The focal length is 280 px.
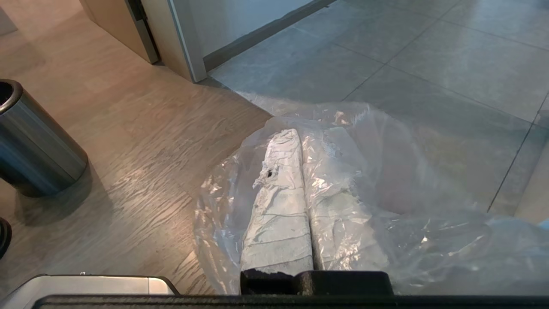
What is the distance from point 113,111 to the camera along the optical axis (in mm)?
1168

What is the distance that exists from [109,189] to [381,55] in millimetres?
1340

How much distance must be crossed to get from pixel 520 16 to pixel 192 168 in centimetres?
204.0

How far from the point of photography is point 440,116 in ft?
3.587

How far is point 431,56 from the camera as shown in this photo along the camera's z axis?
4.474 ft

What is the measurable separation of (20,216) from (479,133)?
1615 millimetres

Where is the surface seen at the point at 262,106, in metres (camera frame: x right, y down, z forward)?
(-0.050, -0.212, 1.155)

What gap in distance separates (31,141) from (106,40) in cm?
102.7

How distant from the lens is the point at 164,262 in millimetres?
770

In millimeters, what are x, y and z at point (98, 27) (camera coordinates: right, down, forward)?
(-1073, -796, 1665)

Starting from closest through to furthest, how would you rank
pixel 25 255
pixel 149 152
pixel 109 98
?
pixel 25 255 → pixel 149 152 → pixel 109 98

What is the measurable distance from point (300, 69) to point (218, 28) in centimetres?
42.3

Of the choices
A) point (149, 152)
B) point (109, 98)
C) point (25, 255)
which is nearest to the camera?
point (25, 255)

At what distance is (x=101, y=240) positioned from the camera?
0.813 meters

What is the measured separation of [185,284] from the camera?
732 millimetres

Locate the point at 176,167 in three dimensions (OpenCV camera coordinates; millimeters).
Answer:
(-344, 36, 971)

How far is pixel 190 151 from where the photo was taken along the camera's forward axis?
1.017m

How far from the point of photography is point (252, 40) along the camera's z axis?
1.452 meters

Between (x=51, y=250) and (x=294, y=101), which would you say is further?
(x=294, y=101)

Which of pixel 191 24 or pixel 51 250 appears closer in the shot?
pixel 51 250

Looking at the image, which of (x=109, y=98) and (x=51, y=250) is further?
(x=109, y=98)

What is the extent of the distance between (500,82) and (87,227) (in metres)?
1.732

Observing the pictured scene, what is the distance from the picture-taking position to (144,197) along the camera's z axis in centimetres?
90.0
